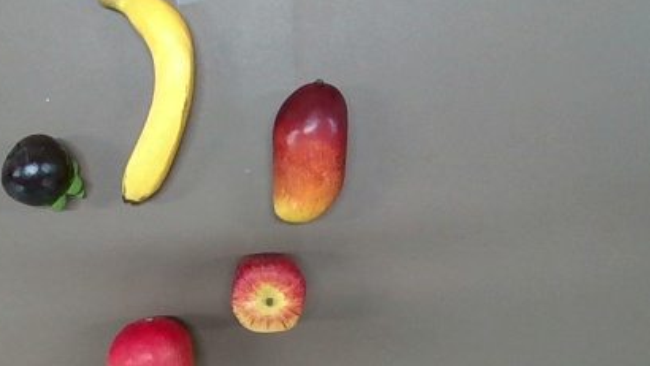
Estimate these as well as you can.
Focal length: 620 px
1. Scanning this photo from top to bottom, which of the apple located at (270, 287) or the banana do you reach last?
the apple
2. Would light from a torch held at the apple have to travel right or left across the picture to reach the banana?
left
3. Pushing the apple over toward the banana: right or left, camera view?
left
